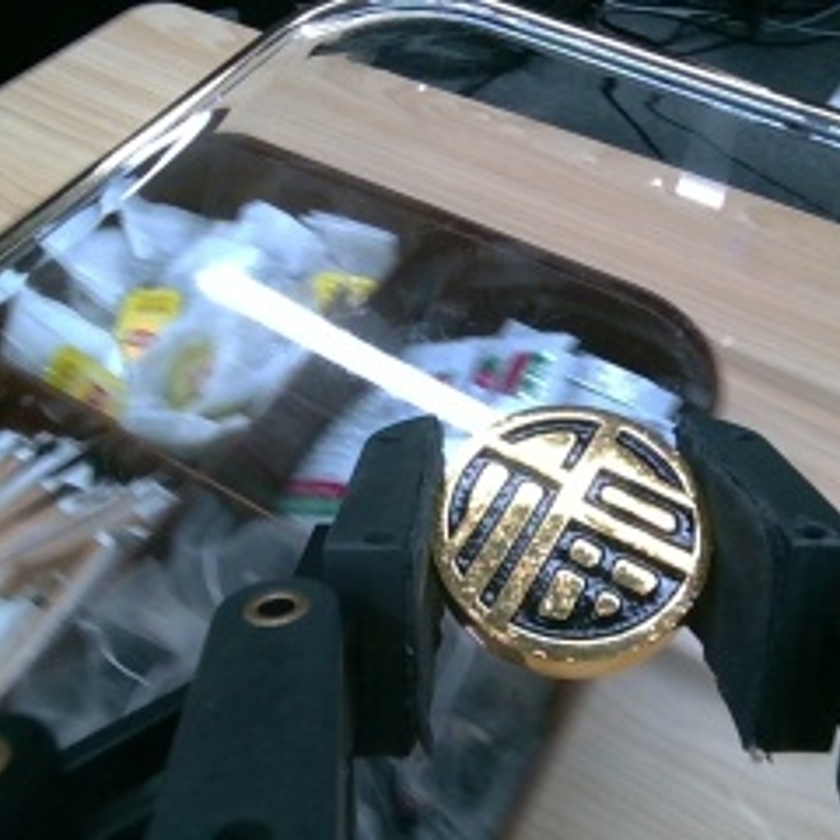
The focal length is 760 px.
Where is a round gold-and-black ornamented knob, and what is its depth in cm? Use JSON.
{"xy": [572, 551], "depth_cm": 8.8}
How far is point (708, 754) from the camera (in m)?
0.232
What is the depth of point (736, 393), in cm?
31.2
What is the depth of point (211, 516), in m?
0.219
